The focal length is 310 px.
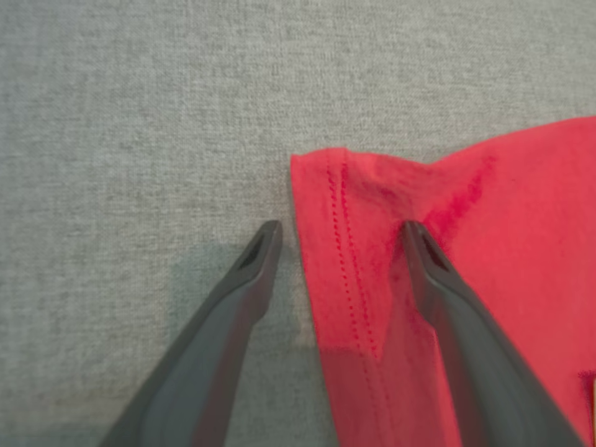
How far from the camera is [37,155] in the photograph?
96mm

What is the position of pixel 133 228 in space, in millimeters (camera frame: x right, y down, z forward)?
(-49, 1, 95)

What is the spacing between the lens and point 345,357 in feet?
0.30

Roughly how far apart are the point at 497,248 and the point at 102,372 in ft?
0.43

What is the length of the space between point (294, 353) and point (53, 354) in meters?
0.07

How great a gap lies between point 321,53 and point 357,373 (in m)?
0.11

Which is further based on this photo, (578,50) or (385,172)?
(578,50)

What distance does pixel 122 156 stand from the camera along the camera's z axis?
0.319ft

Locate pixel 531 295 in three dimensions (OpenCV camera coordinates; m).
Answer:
(0.084, 0.026, 0.099)

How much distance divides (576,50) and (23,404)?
0.24m

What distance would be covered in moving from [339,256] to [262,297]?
27mm

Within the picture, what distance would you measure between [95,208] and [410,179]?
3.91 inches

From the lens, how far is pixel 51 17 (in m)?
0.10

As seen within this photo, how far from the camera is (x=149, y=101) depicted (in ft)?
0.33

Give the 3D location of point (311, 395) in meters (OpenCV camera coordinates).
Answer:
(0.005, 0.053, 0.093)

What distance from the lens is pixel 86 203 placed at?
95 millimetres

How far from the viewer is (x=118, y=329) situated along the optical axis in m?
0.09

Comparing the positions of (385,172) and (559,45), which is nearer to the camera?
(385,172)

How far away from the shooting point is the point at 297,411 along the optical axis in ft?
0.30

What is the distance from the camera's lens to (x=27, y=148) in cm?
9.6
